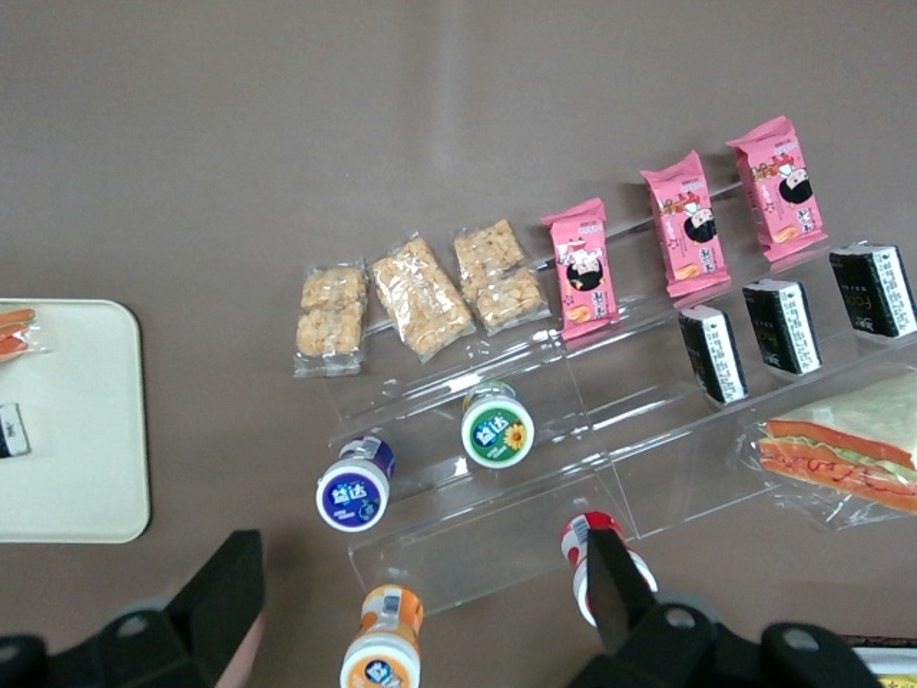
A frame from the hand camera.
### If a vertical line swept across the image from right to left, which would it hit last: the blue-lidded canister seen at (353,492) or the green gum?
The blue-lidded canister.

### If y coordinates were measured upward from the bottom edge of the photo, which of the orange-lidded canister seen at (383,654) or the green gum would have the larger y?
The green gum.

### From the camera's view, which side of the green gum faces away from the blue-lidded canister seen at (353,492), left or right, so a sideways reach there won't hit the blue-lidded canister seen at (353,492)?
Right.

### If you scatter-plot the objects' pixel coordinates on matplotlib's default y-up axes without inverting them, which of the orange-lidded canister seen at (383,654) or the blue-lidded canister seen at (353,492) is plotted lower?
The blue-lidded canister.

